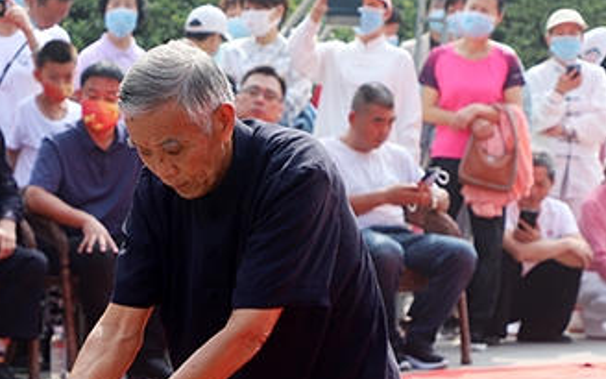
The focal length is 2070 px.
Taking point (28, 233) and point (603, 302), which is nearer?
point (28, 233)

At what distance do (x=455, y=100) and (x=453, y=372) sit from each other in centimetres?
188

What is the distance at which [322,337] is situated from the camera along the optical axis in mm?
4509

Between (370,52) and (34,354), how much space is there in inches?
114

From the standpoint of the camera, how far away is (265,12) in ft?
38.3

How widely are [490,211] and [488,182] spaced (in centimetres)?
19

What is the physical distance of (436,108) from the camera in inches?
467

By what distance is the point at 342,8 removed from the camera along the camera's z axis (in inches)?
460

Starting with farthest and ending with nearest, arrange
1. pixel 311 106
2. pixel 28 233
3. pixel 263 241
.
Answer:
pixel 311 106 > pixel 28 233 > pixel 263 241

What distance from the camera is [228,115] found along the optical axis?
4.38 meters

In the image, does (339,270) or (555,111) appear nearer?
(339,270)

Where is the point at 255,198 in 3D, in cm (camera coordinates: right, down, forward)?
(-10, 2, 443)

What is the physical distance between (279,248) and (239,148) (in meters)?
0.28

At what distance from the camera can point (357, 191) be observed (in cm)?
1070

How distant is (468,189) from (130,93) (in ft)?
24.4

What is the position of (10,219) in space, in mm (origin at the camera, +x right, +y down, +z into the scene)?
(-1371, 136, 9656)

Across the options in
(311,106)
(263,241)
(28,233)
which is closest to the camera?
(263,241)

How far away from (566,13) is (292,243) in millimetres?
8899

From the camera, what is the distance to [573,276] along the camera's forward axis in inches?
483

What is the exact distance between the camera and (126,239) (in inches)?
185

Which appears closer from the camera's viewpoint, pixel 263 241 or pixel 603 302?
pixel 263 241

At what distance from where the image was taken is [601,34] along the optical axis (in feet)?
46.0

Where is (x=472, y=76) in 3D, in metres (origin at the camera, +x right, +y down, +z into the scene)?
(0.95, -0.63, 11.79)
